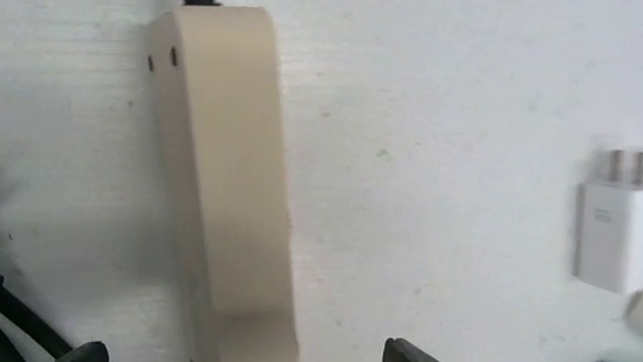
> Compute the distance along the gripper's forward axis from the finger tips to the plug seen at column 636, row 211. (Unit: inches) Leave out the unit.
4.1
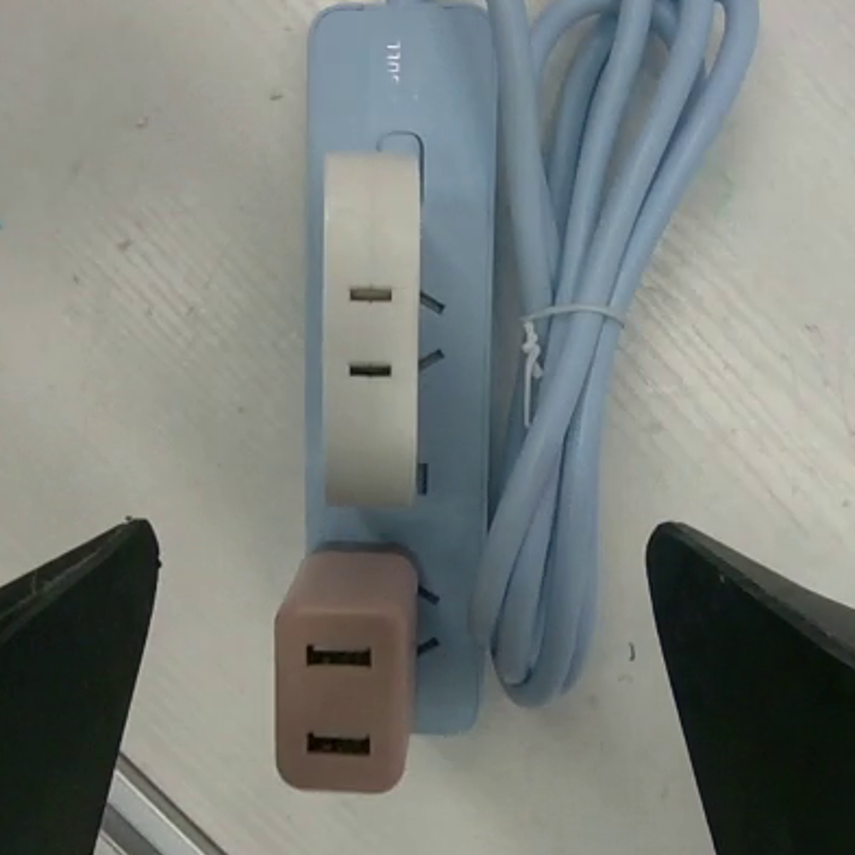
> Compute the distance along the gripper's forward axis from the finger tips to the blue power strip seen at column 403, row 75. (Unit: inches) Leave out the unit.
4.2
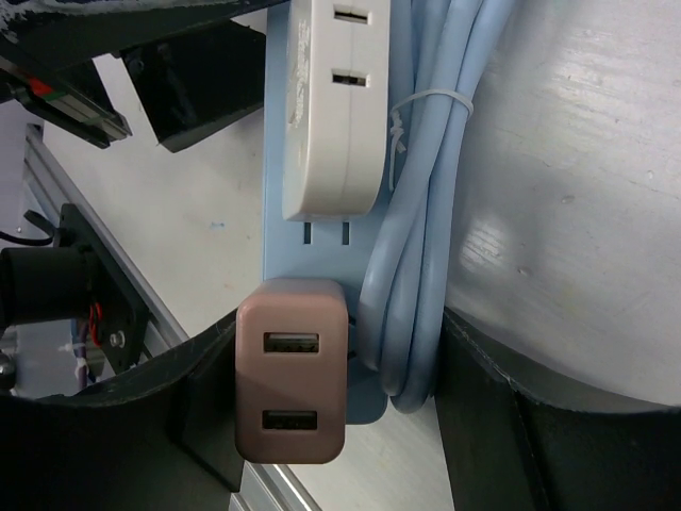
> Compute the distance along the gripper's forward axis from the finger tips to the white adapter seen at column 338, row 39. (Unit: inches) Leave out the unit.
0.6
